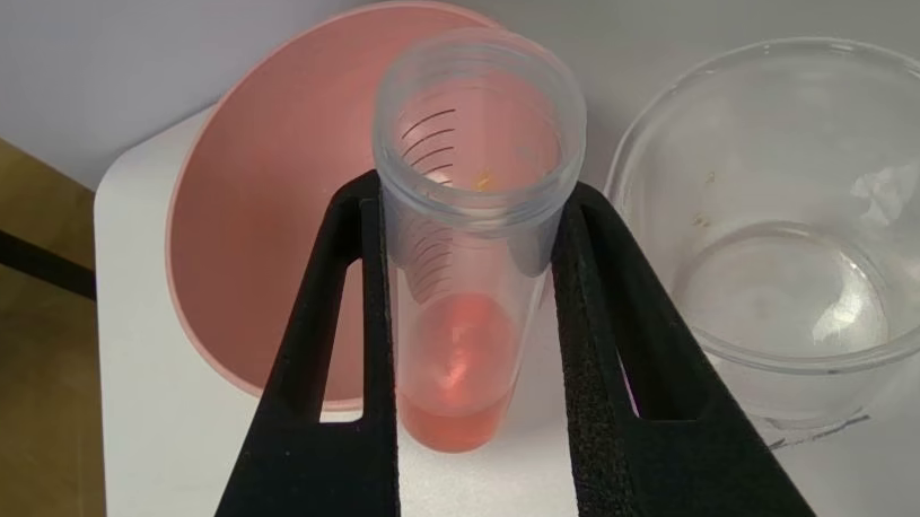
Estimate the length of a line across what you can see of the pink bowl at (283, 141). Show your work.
Physical size ≈ 14.0 cm
Edges: (186, 329), (399, 1)
Size in the image = sqrt((399 - 186)^2 + (329 - 1)^2) = 391 px
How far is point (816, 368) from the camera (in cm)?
14.5
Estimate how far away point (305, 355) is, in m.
0.092
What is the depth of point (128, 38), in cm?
34.5
